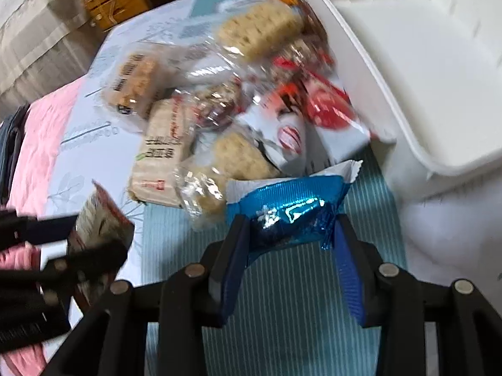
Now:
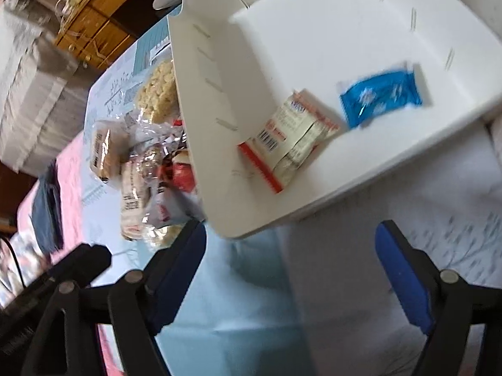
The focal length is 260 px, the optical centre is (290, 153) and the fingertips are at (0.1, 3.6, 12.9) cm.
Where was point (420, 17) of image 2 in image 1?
out of view
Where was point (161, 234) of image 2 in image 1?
[219, 197]
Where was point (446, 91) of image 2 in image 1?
out of view
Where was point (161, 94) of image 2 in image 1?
[263, 30]
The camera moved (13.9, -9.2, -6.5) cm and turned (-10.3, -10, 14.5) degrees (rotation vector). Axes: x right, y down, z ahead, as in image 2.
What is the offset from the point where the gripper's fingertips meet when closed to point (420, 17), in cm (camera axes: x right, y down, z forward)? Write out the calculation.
Same point in image 1: out of view, so can't triangulate
Depth: about 21.2 cm
Right of the camera: about 13.1 cm
Down from the camera: about -13.7 cm
From the fingertips = (right, down, depth) - fingertips = (13.1, -13.7, 21.2) - (0.1, 3.6, 12.9) = (13.0, -17.3, 8.3) cm
Would the fingertips close on that exact spot? no
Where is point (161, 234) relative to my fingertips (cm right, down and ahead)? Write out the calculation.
Same point in image 1: (219, 197)
Lens distortion: too large to triangulate
Depth: about 27.0 cm
Right of the camera: about -15.4 cm
Down from the camera: about 9.7 cm
From the fingertips = (right, down, depth) - fingertips = (-15.4, 9.7, 27.0) - (0.1, 3.6, 12.9) = (-15.5, 6.1, 14.1) cm
Would the fingertips close on that exact spot? no
